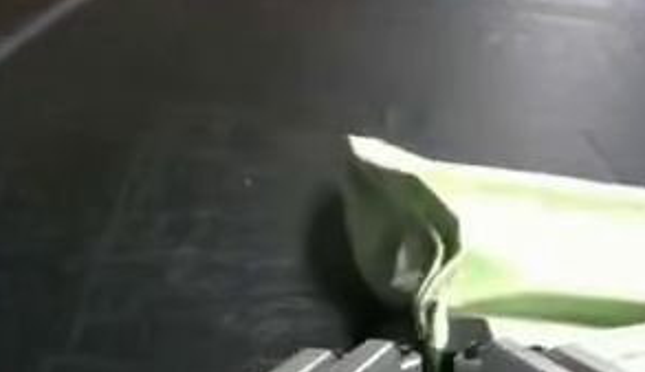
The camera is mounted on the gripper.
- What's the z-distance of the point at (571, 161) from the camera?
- The z-distance from the camera to the point at (571, 161) is 12.9 inches.
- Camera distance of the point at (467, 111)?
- The distance from the camera to the point at (467, 111) is 14.3 inches.
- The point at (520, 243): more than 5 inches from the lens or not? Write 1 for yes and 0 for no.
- 1
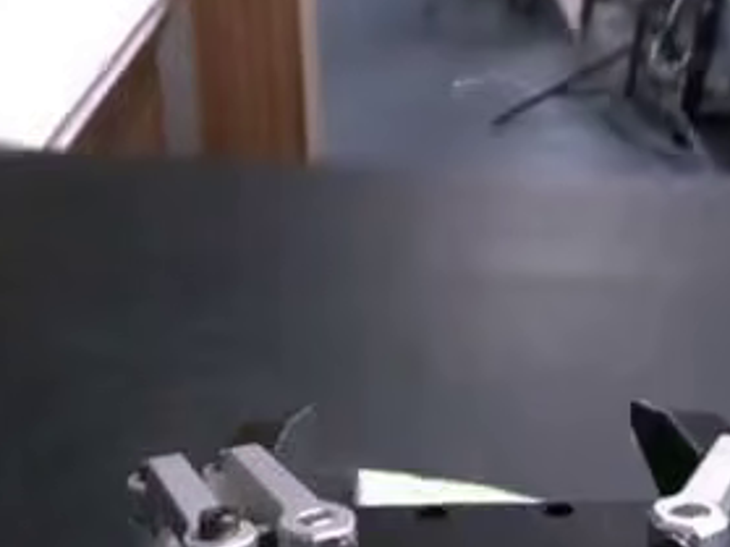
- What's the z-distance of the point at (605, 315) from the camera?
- The z-distance from the camera to the point at (605, 315) is 13.9 inches.
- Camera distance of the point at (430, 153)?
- The distance from the camera to the point at (430, 153) is 88.8 inches.
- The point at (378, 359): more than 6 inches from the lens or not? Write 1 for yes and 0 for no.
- 1
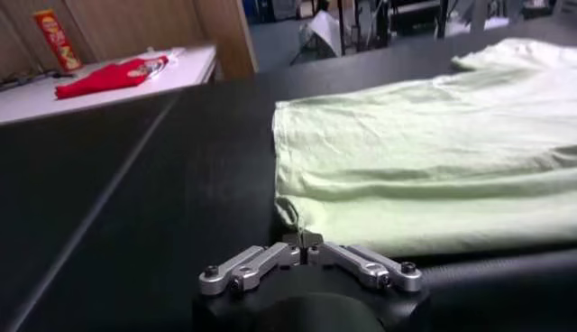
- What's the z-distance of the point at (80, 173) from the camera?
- The z-distance from the camera to the point at (80, 173) is 17.4 inches.
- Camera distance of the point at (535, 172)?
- The distance from the camera to the point at (535, 172) is 11.0 inches.
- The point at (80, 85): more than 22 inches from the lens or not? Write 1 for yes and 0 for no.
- 1
